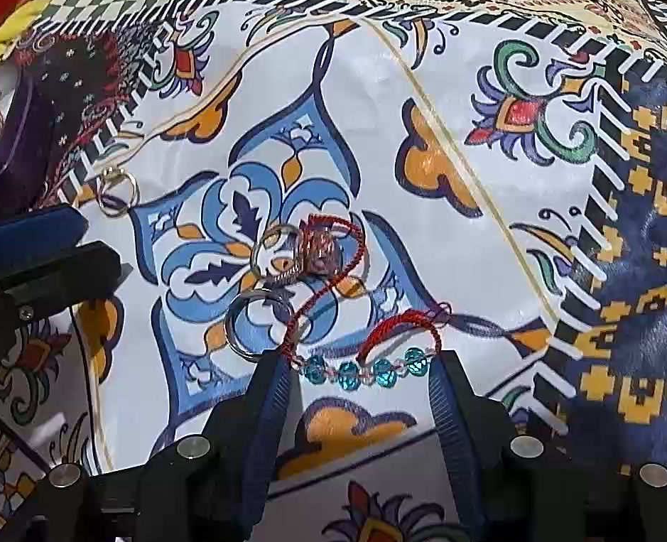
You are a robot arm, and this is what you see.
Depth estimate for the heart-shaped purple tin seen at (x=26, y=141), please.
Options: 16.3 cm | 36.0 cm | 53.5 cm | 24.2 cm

16.3 cm

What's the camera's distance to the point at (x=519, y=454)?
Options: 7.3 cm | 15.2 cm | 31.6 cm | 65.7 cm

7.3 cm

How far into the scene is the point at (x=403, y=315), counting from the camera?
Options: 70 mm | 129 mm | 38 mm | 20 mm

129 mm

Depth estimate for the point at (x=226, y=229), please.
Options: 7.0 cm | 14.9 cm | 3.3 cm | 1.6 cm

14.9 cm

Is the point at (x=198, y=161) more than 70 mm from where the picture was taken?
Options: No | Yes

Yes

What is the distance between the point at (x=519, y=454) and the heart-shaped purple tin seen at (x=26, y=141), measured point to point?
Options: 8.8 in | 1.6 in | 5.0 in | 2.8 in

8.8 in

